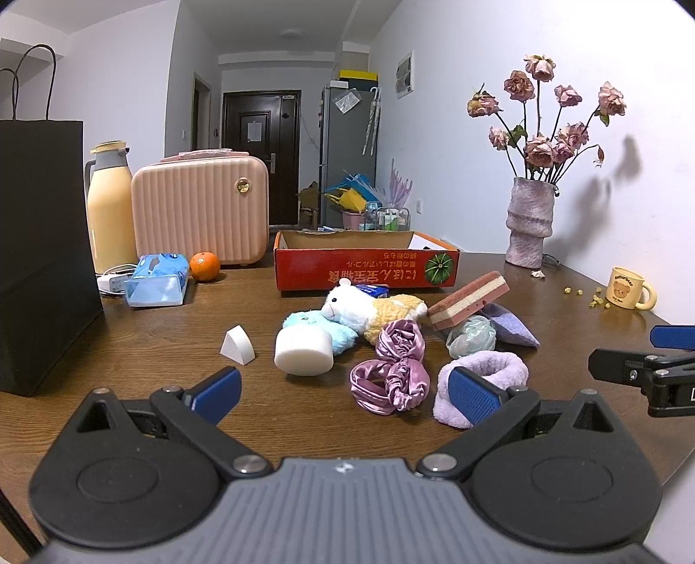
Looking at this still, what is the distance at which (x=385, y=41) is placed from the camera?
8.100 ft

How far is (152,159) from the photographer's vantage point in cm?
229.1

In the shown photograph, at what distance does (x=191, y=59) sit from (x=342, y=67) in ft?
5.83

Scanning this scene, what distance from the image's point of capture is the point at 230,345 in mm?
354

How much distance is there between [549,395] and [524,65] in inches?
48.39

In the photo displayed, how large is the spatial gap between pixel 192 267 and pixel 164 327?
18.5 centimetres

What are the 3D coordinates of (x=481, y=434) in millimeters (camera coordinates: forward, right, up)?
(69, 33, -36)

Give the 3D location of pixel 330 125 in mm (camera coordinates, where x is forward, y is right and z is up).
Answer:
(2899, -148, 1610)

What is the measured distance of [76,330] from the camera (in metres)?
0.36

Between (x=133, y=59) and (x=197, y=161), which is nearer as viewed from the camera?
(x=197, y=161)

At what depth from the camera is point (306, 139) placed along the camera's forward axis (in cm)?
449.4

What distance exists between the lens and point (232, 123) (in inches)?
165.21

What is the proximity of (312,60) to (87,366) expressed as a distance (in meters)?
4.89

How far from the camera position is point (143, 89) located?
2017 mm

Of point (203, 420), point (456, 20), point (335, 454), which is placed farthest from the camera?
point (456, 20)

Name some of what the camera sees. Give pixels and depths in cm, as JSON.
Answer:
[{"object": "white round sponge", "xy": [304, 352], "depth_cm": 30.8}, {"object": "white-and-yellow plush", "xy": [369, 305], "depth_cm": 39.3}, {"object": "red cardboard box", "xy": [364, 264], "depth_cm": 53.9}, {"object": "yellow thermos", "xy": [108, 203], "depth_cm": 56.1}, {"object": "white wedge sponge", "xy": [236, 344], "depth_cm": 34.8}, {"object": "pink satin scrunchie", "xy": [392, 374], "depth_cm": 29.3}]

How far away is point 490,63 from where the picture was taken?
1.09 metres

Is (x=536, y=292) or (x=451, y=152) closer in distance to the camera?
(x=536, y=292)
